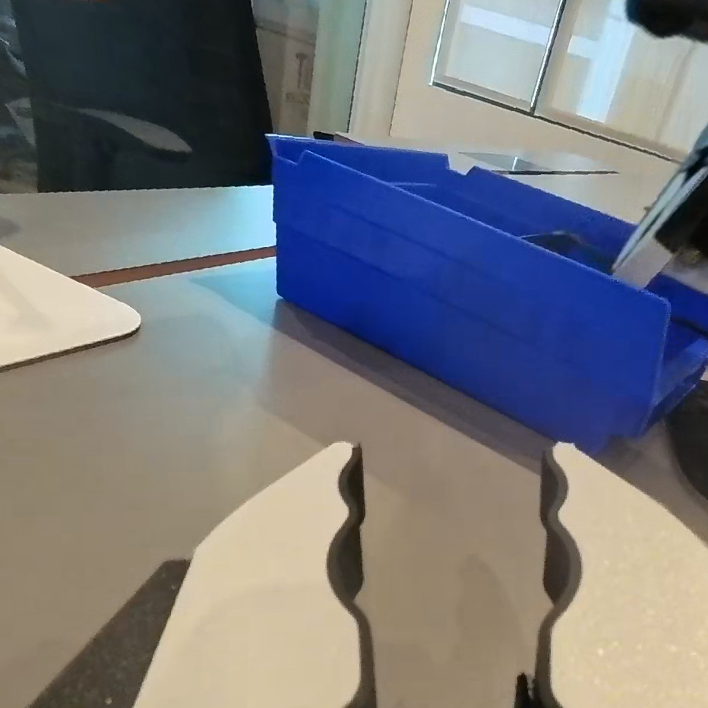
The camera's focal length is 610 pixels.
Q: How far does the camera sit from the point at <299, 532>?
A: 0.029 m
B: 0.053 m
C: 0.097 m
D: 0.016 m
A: C
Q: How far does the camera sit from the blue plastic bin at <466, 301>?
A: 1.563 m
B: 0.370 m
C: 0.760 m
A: B
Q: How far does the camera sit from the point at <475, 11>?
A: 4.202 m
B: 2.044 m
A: A
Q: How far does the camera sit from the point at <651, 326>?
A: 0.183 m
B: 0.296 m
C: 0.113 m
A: B
